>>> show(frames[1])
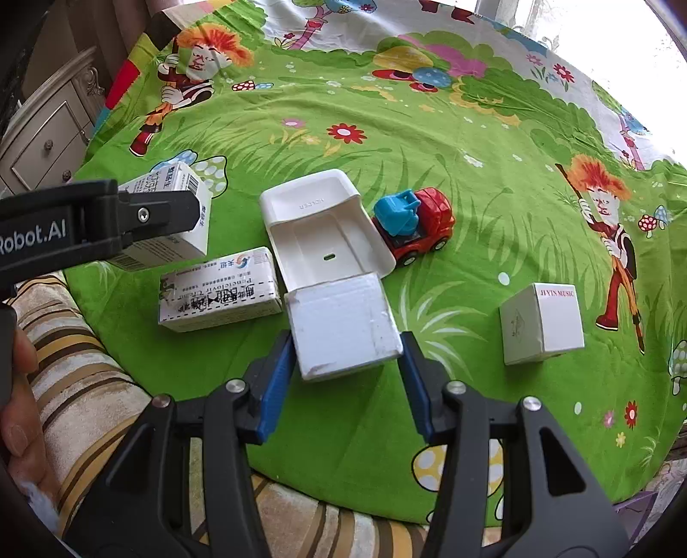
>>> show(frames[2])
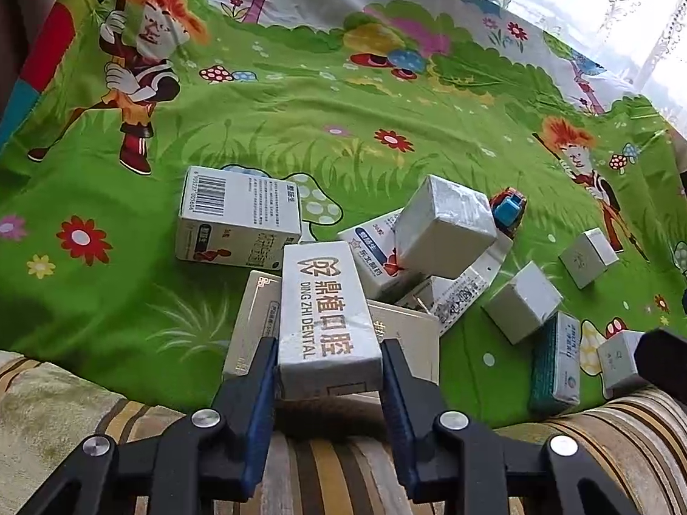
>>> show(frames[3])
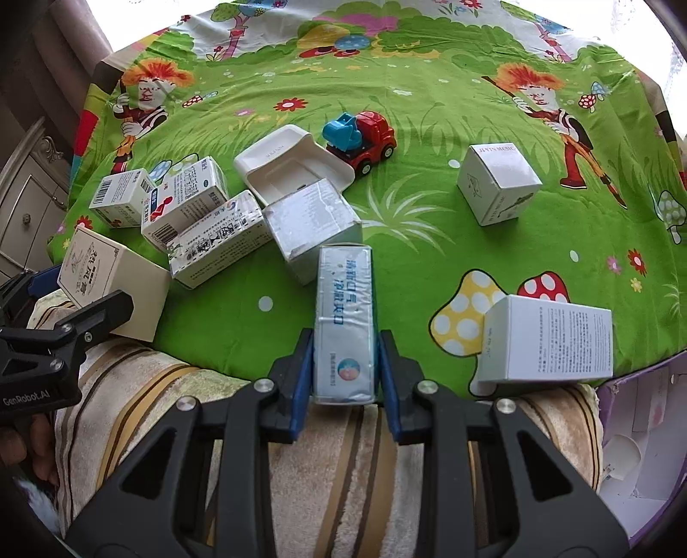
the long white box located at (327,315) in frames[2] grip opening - 30 mm
